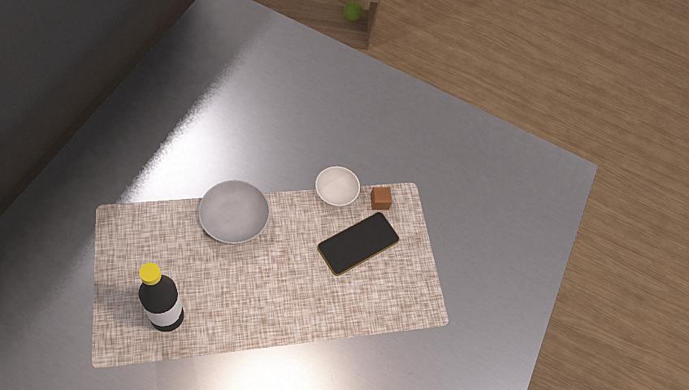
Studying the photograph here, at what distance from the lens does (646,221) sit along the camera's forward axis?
7.931 feet

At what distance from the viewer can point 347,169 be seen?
1.27m

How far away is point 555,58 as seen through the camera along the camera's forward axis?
2.76 m

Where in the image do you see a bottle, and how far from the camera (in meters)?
[160, 298], 0.957 meters

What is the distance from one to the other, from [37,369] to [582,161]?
120.6 centimetres

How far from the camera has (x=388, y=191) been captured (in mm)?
1254

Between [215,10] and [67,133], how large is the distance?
0.45 m

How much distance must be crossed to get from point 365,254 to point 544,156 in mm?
509

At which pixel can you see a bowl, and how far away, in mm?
[337,186], 1279 mm

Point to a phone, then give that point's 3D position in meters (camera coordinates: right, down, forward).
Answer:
(357,244), at (0.027, 0.099, 1.219)

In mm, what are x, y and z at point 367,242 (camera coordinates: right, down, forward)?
(47, 97, 1224)

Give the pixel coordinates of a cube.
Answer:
[380,198]

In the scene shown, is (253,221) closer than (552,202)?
Yes

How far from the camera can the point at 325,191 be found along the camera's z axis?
127.0cm

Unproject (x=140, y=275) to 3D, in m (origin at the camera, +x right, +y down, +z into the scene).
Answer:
(-0.304, 0.120, 0.900)

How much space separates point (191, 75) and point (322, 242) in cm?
49.9

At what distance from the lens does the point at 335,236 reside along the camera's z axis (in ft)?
4.00

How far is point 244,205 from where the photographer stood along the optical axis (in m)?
1.23

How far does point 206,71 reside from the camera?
1.38 metres

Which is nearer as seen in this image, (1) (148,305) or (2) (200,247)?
(1) (148,305)
